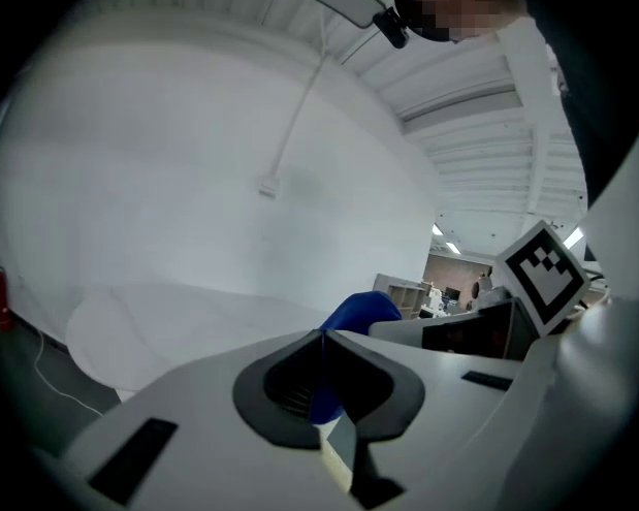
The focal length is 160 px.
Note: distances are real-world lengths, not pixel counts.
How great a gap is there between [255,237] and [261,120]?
2.162 feet

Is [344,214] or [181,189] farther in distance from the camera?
[344,214]

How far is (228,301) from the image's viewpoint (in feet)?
2.209

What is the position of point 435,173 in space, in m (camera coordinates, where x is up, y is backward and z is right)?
(1.112, -1.685, 1.575)

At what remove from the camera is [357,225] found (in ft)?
3.634

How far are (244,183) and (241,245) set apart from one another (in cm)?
31.7

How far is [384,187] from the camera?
1.194 m

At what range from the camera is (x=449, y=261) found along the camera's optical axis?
471.3cm

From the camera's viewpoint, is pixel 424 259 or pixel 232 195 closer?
pixel 232 195

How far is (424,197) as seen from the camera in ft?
5.173

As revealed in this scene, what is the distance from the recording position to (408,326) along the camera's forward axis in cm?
11.1

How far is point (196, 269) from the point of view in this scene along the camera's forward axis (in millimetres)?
658

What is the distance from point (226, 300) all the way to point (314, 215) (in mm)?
673

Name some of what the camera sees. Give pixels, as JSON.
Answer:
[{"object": "cloth", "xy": [356, 310]}]

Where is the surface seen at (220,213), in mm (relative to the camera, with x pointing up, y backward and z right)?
(206, -676, -485)

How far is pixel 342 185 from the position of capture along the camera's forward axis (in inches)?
38.84

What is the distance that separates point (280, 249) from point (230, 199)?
0.368 meters

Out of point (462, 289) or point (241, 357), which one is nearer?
point (241, 357)
